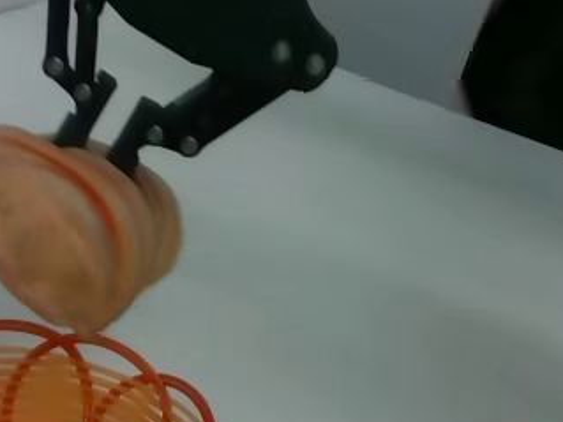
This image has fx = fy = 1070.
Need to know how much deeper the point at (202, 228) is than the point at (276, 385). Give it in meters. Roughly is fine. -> 0.11 m.
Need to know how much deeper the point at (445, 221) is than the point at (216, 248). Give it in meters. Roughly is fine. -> 0.11 m.
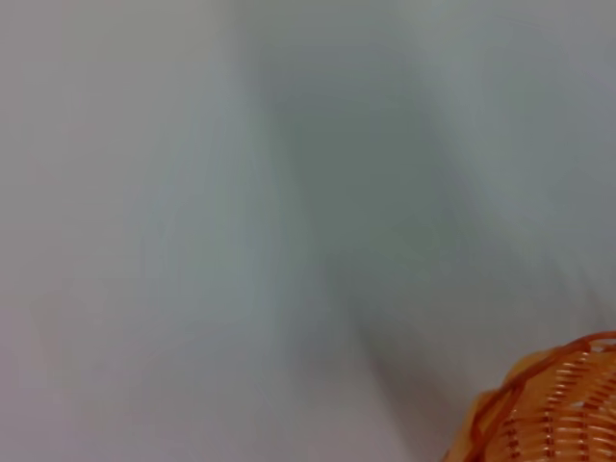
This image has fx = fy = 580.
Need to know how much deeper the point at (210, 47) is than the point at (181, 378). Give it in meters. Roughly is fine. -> 0.05 m.
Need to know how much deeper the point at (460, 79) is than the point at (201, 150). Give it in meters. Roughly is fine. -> 0.07 m.
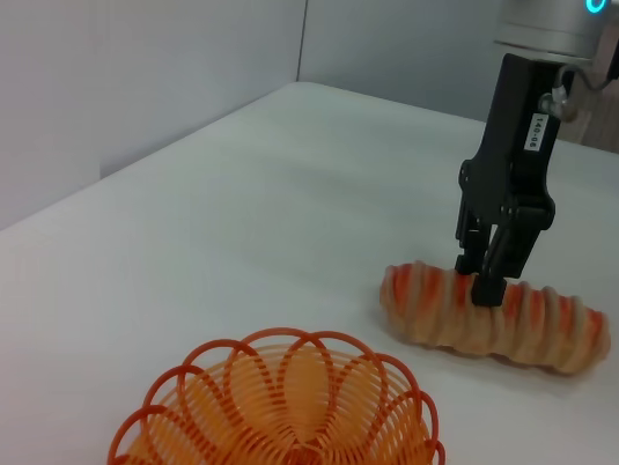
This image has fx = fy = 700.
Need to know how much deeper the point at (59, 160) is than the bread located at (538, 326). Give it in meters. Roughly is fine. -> 0.12 m.
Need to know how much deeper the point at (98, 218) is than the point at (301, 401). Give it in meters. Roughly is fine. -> 0.18 m.
